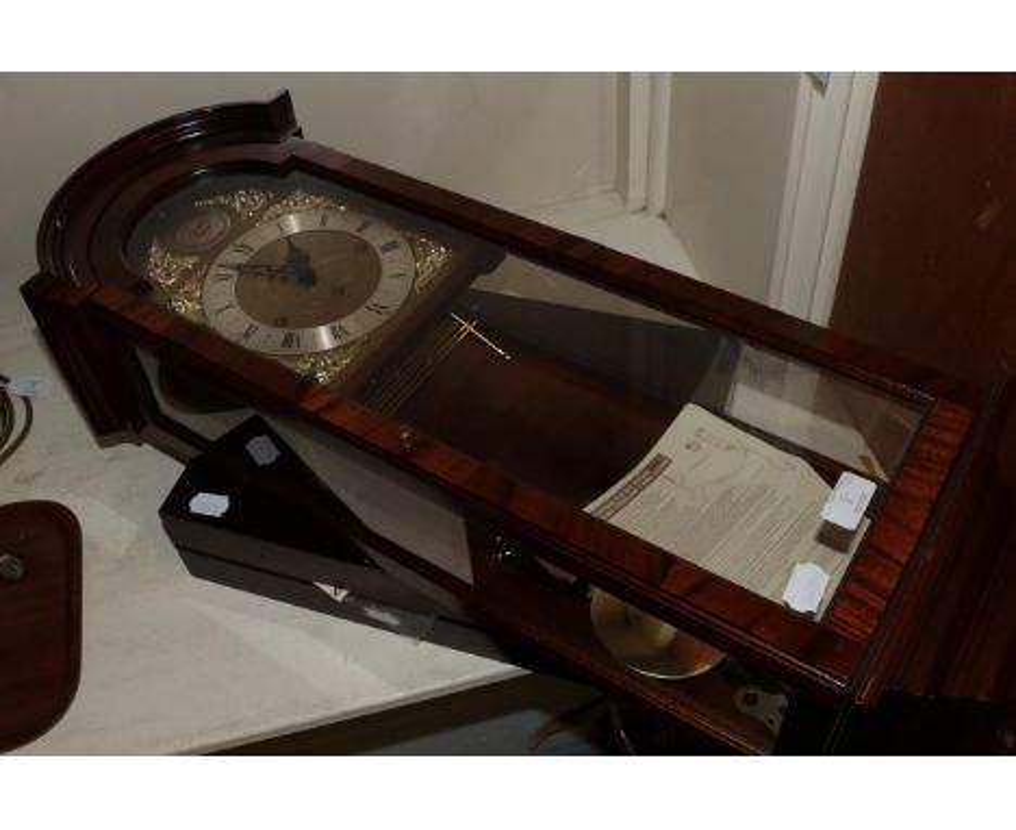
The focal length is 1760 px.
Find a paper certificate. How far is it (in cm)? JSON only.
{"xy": [728, 505], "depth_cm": 125.9}
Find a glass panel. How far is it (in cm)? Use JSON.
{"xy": [532, 370], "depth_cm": 137.0}
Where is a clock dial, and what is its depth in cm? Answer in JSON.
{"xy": [309, 281], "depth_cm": 139.0}
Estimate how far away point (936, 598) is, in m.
1.16
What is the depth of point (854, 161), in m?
1.37
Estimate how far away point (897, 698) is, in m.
1.14
